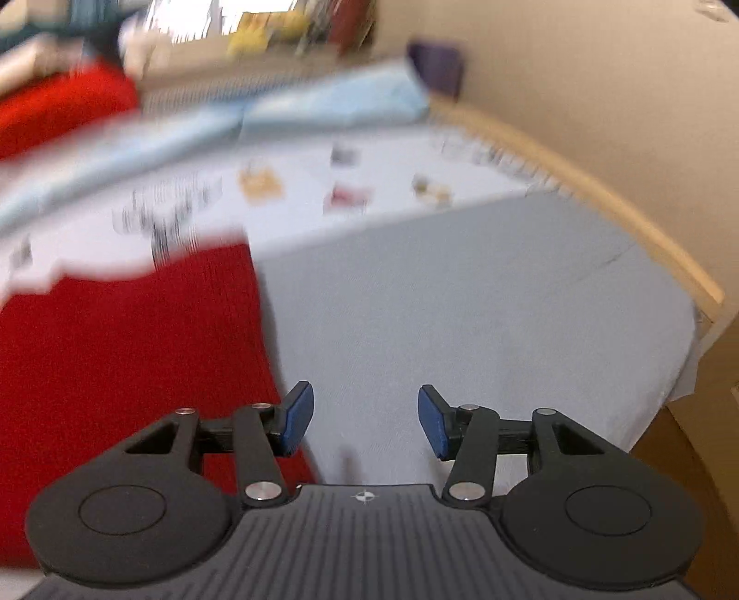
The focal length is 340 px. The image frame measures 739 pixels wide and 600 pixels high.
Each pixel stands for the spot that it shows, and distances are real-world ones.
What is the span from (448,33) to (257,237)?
1.360 meters

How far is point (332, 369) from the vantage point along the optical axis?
0.908ft

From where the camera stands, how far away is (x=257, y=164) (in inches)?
22.54

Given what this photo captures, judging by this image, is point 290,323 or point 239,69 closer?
point 290,323

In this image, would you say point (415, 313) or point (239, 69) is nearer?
point (415, 313)

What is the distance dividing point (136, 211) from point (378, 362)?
18.23 inches

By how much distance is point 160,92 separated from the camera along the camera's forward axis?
969mm

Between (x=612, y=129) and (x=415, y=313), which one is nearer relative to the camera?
(x=415, y=313)

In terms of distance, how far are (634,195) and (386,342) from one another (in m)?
1.037

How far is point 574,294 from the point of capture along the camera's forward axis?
370mm

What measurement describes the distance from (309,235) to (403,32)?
1.352 meters

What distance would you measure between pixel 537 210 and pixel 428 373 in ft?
1.346

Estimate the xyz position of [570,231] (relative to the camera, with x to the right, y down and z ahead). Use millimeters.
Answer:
(334, -132, 486)

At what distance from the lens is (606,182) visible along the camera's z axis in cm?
86.6

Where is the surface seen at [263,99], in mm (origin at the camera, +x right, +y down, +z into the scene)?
(-310, -639, 864)

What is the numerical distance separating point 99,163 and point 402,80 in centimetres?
84.3

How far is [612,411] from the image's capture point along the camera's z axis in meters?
0.255

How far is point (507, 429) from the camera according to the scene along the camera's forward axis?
0.086 meters

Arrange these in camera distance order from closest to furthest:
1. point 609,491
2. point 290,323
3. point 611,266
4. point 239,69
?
point 609,491 → point 290,323 → point 611,266 → point 239,69

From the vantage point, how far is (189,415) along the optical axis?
85 millimetres

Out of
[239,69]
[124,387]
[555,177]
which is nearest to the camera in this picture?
[124,387]

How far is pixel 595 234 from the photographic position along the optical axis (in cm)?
49.7

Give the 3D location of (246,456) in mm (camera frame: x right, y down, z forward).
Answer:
(-27, 32, 69)
